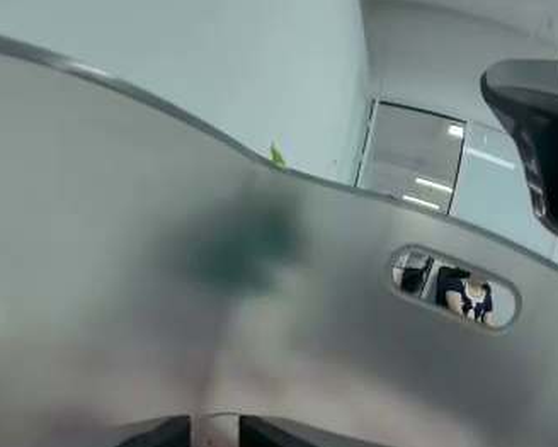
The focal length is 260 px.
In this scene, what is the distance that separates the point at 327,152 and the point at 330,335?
127.8cm

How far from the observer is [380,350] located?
5.94 inches

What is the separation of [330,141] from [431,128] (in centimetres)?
172.8

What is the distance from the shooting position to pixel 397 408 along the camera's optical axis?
0.140 meters

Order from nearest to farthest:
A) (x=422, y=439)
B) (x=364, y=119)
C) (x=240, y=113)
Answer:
(x=422, y=439) → (x=240, y=113) → (x=364, y=119)

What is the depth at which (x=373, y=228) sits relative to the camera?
0.163 m

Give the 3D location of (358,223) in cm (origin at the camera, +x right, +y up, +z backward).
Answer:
(4.9, 0.1, -16.5)

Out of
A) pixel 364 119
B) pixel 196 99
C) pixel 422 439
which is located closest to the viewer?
pixel 422 439

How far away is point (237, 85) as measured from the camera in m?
0.538

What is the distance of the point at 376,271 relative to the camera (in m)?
0.159

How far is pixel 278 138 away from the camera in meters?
0.773

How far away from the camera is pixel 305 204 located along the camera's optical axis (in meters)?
0.174

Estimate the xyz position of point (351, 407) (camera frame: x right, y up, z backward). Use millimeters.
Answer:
(56, -119, -146)

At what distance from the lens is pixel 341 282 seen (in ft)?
0.536

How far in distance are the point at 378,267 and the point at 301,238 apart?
51 mm

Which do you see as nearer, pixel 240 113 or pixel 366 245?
pixel 366 245

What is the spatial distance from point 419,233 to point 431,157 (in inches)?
119.15

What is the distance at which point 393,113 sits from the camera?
8.185ft

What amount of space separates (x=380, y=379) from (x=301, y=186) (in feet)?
0.446

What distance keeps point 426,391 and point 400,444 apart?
0.042 m

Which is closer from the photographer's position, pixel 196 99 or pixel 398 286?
pixel 398 286

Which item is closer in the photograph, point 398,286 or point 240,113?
point 398,286

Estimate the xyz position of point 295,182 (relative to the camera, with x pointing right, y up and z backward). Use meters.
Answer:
(0.011, 0.027, -0.175)
